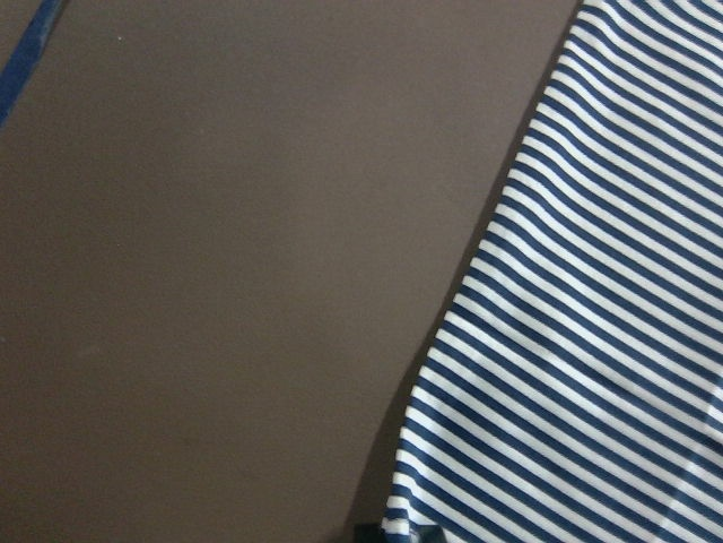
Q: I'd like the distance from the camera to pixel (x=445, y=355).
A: 165 millimeters
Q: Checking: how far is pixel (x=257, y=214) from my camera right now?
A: 173 millimeters
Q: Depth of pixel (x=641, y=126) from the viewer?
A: 178 millimeters
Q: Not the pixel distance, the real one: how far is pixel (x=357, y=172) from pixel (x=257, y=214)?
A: 36 millimeters
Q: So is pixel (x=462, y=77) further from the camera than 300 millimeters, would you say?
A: no
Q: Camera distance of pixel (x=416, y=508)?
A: 156 millimeters
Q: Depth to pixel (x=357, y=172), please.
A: 175 millimeters
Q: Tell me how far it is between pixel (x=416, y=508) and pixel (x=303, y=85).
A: 141 millimeters
